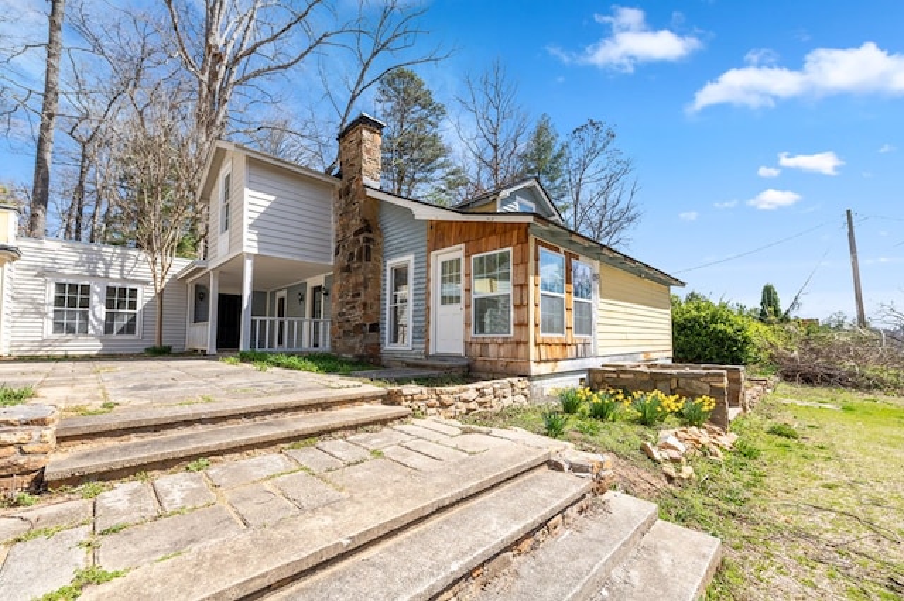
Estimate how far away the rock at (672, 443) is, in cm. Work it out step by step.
Edge pixels: (660, 439), (686, 450)
True size ≈ 30.8 cm
Size in pixels = √((686 - 660)² + (450 - 439)²) = 28 px
Focal length ≈ 390 px
Distance = focal length × true size / size in pixels = 390 × 30.8 / 28 = 429.0 cm
